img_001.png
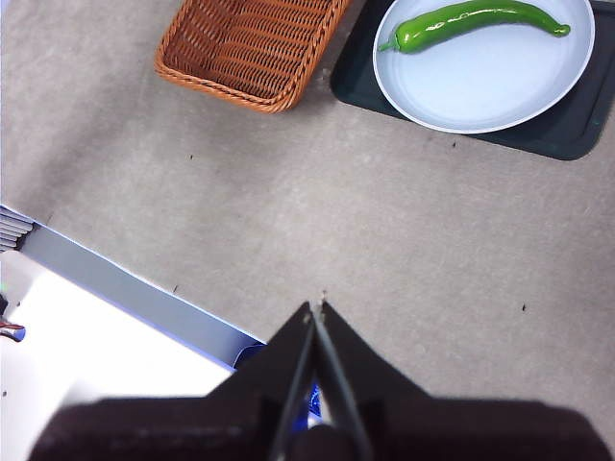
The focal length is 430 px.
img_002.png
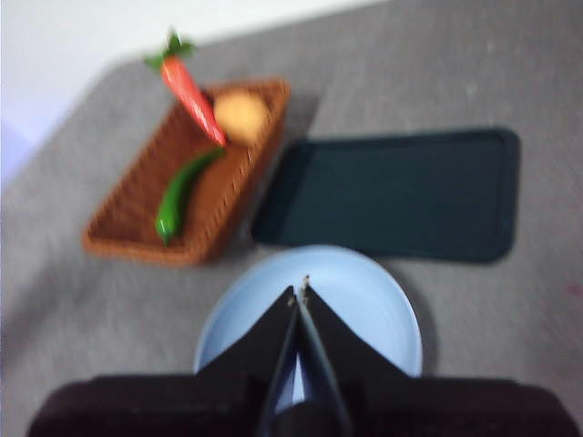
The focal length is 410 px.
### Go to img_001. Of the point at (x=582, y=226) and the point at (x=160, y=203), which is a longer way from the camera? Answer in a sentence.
Of the point at (x=582, y=226) and the point at (x=160, y=203), the more distant from the viewpoint is the point at (x=160, y=203).

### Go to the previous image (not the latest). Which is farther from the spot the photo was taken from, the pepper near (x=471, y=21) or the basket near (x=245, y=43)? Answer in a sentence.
For the pepper near (x=471, y=21) versus the basket near (x=245, y=43), the deeper object is the basket.

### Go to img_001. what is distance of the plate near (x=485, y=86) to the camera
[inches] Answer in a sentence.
Judging by eye, the plate near (x=485, y=86) is 16.6 inches from the camera.

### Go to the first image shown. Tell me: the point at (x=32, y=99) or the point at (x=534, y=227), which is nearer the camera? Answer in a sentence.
When the point at (x=32, y=99) and the point at (x=534, y=227) are compared by distance to the camera, the closer is the point at (x=534, y=227).

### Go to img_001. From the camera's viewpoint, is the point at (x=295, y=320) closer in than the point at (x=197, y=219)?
Yes

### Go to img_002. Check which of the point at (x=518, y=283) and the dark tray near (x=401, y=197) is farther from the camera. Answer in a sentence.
Of the point at (x=518, y=283) and the dark tray near (x=401, y=197), the one sitting further away is the dark tray near (x=401, y=197).

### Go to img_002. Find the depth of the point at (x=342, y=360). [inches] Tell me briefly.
The camera depth at the point at (x=342, y=360) is 3.3 inches.

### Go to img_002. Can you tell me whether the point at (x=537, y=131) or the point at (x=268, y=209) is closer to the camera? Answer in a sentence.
Comparing the point at (x=537, y=131) and the point at (x=268, y=209), the smaller distance from the camera belongs to the point at (x=537, y=131).

